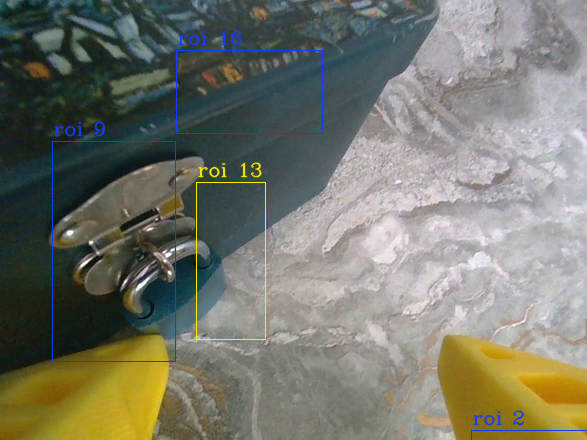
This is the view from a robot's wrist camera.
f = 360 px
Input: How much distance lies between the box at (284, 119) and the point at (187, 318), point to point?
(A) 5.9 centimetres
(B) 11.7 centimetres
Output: (A) 5.9 centimetres
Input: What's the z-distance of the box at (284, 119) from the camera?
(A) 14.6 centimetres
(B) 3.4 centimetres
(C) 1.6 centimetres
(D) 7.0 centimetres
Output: (D) 7.0 centimetres
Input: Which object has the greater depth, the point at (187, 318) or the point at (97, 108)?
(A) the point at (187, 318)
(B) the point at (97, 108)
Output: (A) the point at (187, 318)
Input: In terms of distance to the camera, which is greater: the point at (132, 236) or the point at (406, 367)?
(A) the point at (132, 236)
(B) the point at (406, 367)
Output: (B) the point at (406, 367)
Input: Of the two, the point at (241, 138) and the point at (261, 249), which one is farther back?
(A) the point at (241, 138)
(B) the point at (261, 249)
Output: (B) the point at (261, 249)
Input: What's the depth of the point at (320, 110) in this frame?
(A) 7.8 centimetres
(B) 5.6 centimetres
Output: (A) 7.8 centimetres
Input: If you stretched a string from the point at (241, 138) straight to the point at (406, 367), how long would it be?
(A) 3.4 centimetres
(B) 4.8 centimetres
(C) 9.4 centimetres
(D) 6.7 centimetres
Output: (C) 9.4 centimetres
